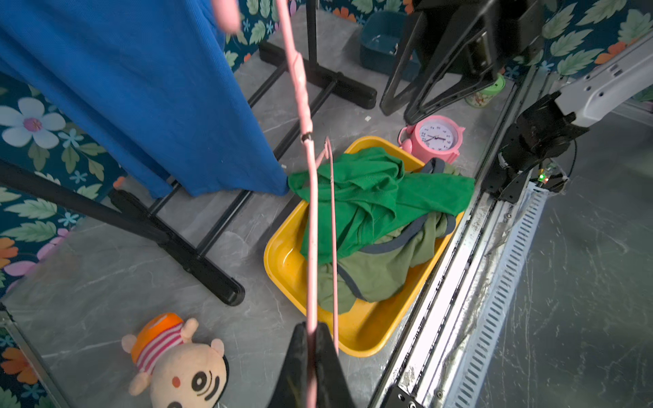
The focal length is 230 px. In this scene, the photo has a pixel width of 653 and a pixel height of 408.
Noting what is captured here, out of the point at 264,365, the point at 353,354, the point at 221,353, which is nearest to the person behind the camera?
the point at 353,354

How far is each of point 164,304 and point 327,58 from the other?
29.06 inches

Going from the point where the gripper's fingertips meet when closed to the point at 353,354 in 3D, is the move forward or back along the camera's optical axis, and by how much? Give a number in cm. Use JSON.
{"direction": "forward", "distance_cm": 25.5}

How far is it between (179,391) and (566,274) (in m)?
0.692

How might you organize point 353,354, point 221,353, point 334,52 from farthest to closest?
point 334,52
point 221,353
point 353,354

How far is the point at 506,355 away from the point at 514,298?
0.097m

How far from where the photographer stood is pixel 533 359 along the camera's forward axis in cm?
38.6

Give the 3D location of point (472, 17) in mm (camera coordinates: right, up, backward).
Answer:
(114, 128, -166)

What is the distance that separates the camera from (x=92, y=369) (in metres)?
0.417

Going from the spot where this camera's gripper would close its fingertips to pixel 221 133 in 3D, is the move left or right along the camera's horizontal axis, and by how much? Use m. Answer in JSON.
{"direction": "left", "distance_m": 0.146}

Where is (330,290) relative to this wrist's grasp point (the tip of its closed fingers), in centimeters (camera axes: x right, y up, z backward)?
(2.5, -9.0, -30.6)

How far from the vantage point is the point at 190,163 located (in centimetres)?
41.3

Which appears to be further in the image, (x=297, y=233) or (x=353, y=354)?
(x=297, y=233)

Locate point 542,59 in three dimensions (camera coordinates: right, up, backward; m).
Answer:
(0.622, 0.376, -0.625)

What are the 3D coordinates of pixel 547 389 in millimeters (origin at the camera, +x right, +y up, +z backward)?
(378, -280, -370)

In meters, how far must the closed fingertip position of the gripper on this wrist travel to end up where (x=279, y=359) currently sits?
0.383

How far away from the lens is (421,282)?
381mm

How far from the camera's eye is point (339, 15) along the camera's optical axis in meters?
0.846

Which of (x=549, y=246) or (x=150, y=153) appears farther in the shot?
(x=549, y=246)

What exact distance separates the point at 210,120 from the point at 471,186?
1.434 feet

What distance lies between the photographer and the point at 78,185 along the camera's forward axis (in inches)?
20.48

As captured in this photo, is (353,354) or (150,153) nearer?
(353,354)

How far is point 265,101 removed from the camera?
0.645 m

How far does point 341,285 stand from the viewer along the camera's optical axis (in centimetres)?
41.0

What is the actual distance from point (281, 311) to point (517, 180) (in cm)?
56.6

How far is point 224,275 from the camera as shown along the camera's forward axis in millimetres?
447

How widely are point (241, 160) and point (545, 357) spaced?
0.613 meters
